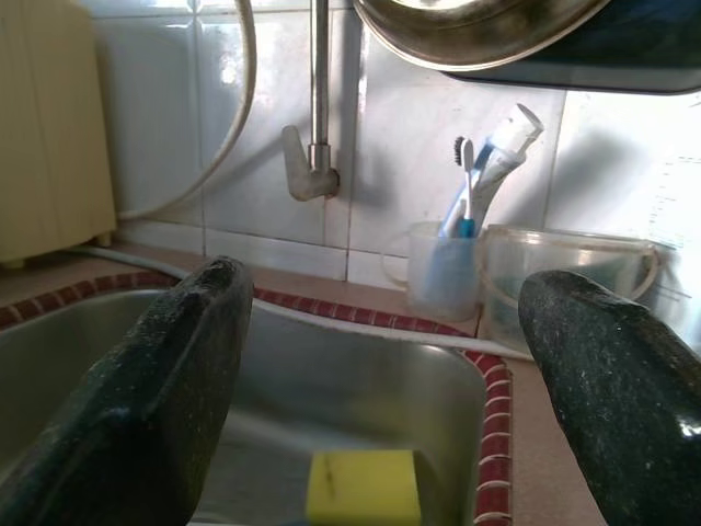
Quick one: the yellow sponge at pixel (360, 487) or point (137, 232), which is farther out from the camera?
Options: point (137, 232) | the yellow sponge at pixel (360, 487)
point (137, 232)

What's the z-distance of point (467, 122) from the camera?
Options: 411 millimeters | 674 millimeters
411 millimeters

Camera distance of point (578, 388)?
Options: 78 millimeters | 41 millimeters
78 millimeters

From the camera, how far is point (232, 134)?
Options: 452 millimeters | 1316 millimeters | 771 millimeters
452 millimeters

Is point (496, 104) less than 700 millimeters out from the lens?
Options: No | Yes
Yes

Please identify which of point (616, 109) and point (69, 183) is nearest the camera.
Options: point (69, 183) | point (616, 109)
point (616, 109)

